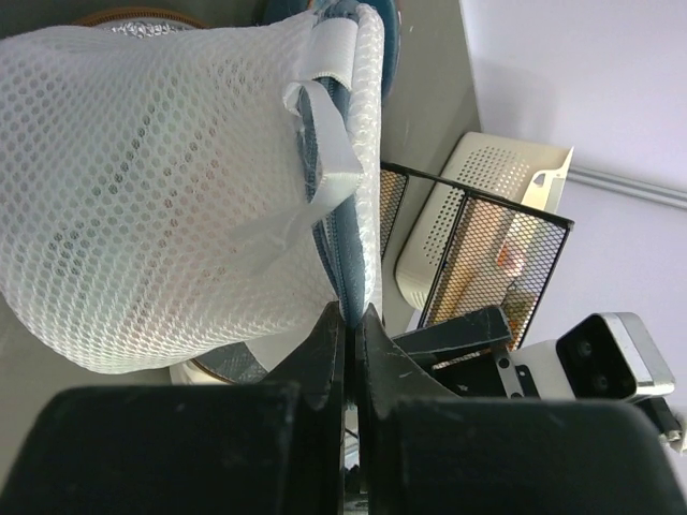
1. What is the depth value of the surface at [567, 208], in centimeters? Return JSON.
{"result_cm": 95.8}
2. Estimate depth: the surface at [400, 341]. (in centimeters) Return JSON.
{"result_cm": 22.9}
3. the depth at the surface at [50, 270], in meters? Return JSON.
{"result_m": 0.154}
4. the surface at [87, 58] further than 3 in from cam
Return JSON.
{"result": true}
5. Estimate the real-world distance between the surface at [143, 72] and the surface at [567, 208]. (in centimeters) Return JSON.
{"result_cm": 99.1}
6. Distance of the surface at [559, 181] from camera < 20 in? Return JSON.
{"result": false}
